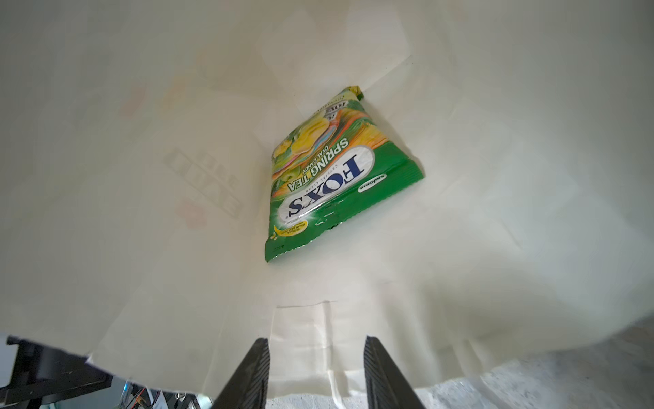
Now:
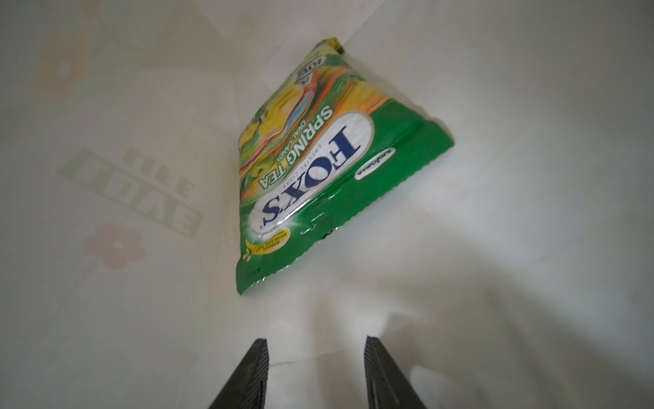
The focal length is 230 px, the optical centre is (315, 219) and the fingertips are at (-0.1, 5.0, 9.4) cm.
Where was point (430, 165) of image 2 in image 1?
[408, 189]
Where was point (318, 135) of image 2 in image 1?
[336, 158]
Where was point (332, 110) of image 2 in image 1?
[348, 142]
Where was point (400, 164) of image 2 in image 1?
[388, 185]
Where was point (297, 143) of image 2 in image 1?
[320, 161]
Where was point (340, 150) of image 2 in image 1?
[350, 171]
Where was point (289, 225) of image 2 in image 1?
[308, 218]
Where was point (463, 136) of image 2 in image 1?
[432, 172]
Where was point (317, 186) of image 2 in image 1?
[331, 193]
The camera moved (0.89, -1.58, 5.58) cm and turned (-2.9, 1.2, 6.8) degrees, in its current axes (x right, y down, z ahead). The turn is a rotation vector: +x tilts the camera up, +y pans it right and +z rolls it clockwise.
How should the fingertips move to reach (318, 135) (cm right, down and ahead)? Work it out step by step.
Match in image 1: (336, 158)
Lens distortion: small
Corrected for the turn = (336, 158) rotated by (2.9, -1.2, -6.8) degrees = (323, 144)
Parallax in y = 144 − 135 = 9 px, too small to triangulate
Estimated depth ≈ 13.8 cm
Right of the camera ≈ 0.2 cm
Down from the camera ≈ -4.7 cm
From the fingertips = (right, down, depth) − fingertips = (0.2, -4.7, 13.8) − (-0.1, 5.0, 9.4) = (0.3, -9.7, 4.4) cm
Between the fingers? no
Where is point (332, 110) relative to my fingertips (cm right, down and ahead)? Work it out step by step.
Match in image 1: (348, 142)
Lens distortion: small, but non-square pixels can throw off triangulation
Estimated depth ≈ 13.5 cm
Right of the camera ≈ 1.0 cm
Down from the camera ≈ -6.0 cm
From the fingertips = (right, down, depth) − fingertips = (1.0, -6.0, 13.5) − (-0.1, 5.0, 9.4) = (1.1, -11.0, 4.1) cm
Between the fingers? no
